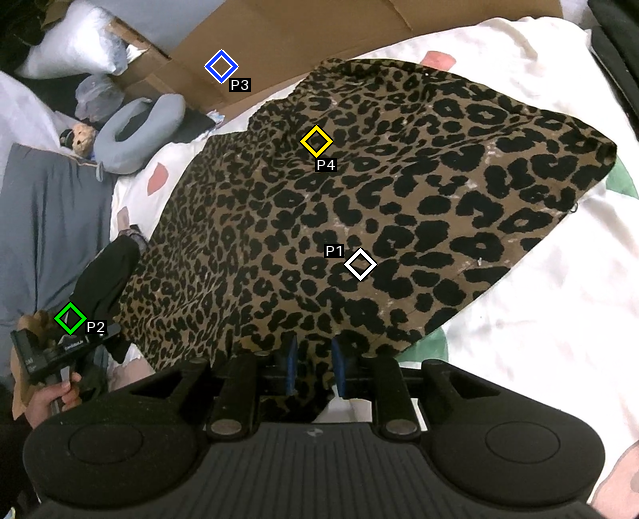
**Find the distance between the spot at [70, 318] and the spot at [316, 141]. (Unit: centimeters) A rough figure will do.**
63cm

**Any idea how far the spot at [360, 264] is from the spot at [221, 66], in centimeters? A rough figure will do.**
59cm

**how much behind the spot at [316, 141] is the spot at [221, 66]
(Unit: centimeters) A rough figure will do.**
21cm

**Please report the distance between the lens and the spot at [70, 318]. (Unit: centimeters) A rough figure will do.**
48cm

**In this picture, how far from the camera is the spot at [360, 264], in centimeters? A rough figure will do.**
20cm

